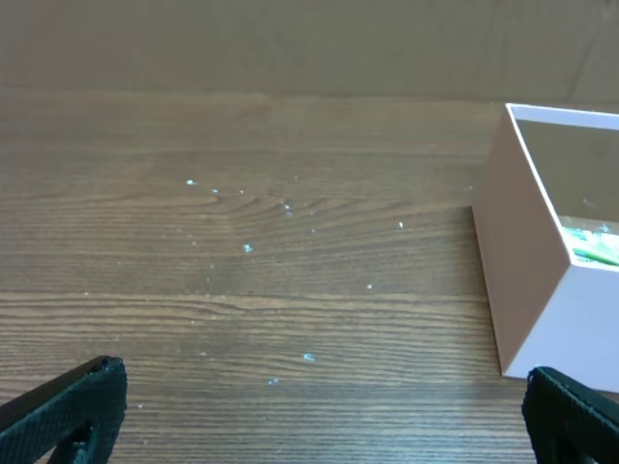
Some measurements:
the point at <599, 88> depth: 0.583 m.
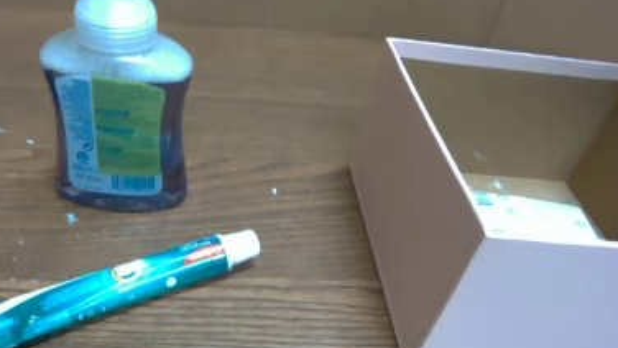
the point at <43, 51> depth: 0.281 m.
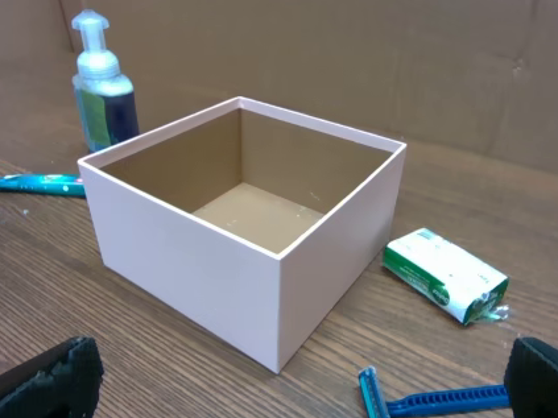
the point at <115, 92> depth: 0.472 m.
